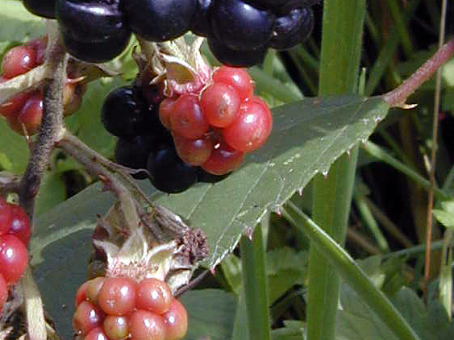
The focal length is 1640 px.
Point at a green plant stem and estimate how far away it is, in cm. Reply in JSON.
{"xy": [343, 7], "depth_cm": 20.3}
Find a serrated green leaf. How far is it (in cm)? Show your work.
Position in the image: (208, 201)
Edges: (37, 275), (387, 111)
Size in the image = √((387 - 37)² + (275 - 111)²) = 387 px
Actual size ≈ 4.6 cm
Depth = focal length · actual size / size in the image = 1640 · 4.6 / 387 = 19.5 cm
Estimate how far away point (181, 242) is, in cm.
18.3
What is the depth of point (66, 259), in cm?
21.0
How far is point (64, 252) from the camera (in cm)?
21.1
